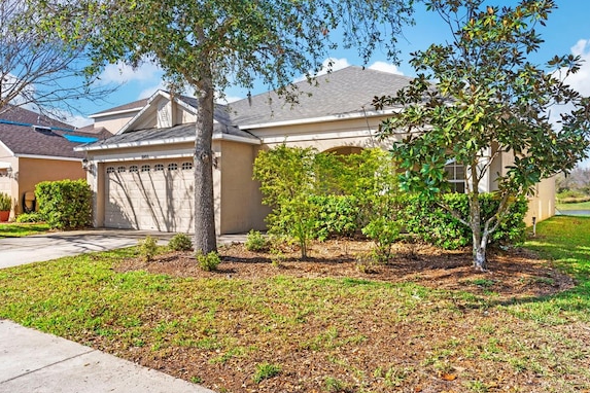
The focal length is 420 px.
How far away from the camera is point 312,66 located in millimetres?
9028

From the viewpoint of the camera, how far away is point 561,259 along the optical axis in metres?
8.64

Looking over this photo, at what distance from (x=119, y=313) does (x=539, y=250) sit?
9005 mm

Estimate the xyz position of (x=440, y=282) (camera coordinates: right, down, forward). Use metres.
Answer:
(2.29, 1.36, 6.67)

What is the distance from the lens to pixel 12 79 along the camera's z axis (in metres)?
14.1

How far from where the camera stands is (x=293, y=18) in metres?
8.02

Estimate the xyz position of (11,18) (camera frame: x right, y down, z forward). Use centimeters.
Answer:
(-771, -486, 1139)

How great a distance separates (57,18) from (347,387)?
728cm

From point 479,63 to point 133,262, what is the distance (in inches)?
294

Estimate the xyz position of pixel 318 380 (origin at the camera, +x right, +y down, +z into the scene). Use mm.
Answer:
(196, 1528, 3509)

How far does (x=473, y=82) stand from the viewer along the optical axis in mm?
6666

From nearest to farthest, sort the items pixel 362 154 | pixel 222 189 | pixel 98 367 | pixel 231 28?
1. pixel 98 367
2. pixel 231 28
3. pixel 362 154
4. pixel 222 189

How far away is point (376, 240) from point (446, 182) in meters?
1.83

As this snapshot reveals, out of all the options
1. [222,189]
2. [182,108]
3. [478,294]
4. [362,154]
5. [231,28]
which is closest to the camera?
[478,294]

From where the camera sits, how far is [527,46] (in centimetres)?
681

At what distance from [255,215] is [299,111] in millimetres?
3716

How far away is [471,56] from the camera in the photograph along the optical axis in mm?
7230

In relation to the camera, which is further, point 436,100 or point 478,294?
point 436,100

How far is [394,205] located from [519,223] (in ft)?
9.13

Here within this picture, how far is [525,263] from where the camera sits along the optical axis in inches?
315

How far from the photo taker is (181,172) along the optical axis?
14.0 metres

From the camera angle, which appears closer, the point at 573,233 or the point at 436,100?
the point at 436,100

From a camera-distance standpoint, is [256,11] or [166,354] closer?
[166,354]
